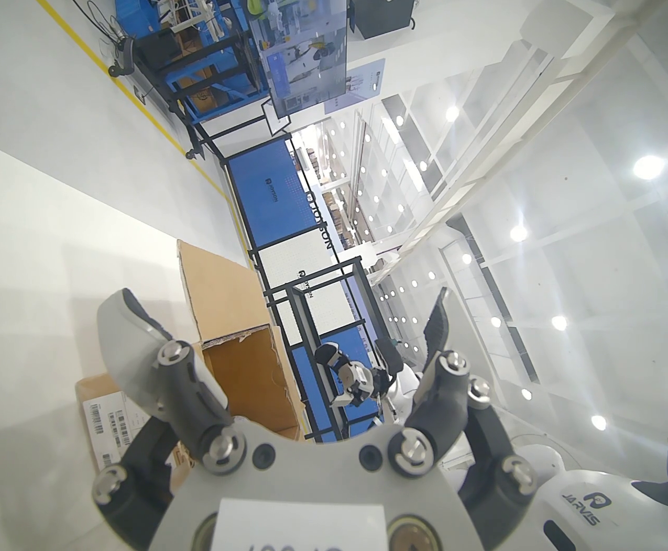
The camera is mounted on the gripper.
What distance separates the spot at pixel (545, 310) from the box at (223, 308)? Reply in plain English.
About 19.0 feet.
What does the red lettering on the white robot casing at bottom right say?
It says JARVIS, but the lettering is dark, not red.
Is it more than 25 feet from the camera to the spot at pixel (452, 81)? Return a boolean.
False
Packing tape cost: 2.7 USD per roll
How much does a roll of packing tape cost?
A roll of packing tape costs 2.7 USD.
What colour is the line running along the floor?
Yellow
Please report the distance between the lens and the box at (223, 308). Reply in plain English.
It's about 1.1 feet away.
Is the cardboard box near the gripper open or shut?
Open
